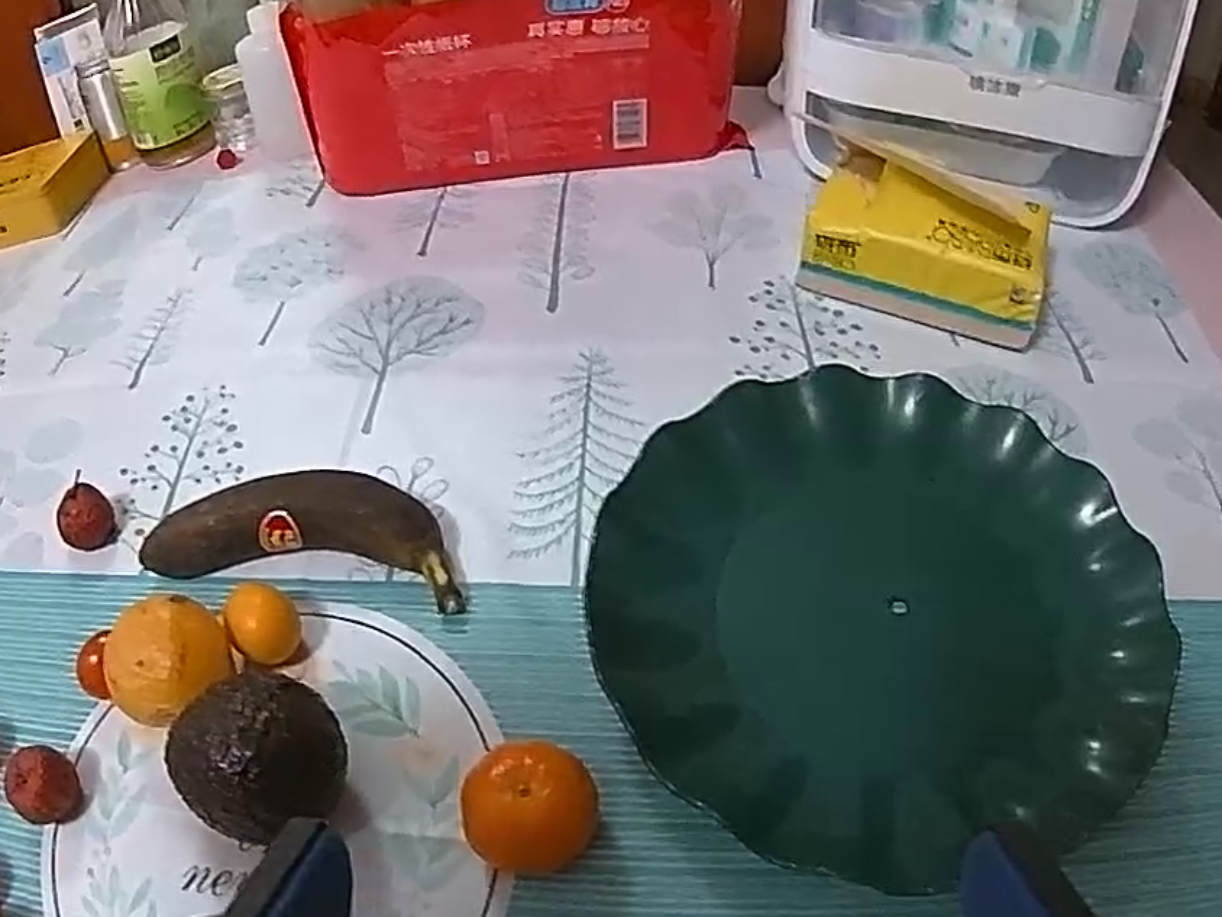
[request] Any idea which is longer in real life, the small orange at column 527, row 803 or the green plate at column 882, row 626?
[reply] green plate
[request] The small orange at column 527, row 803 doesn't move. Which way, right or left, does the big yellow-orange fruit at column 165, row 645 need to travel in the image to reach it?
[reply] right
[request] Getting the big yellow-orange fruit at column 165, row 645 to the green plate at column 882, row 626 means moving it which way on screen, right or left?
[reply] right
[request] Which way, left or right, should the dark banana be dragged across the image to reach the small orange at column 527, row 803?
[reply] right
